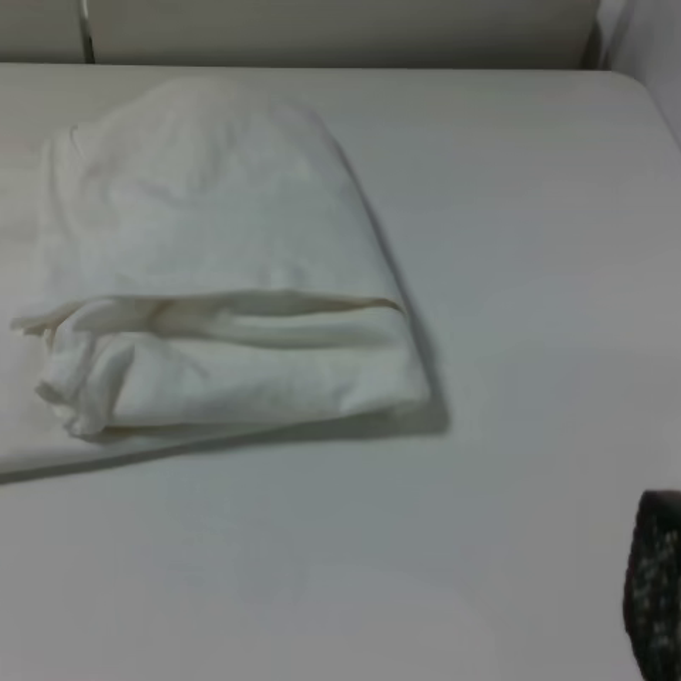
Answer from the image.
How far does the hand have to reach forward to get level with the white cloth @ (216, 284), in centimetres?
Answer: 34.7
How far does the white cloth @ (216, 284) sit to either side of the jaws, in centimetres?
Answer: left: 3.2
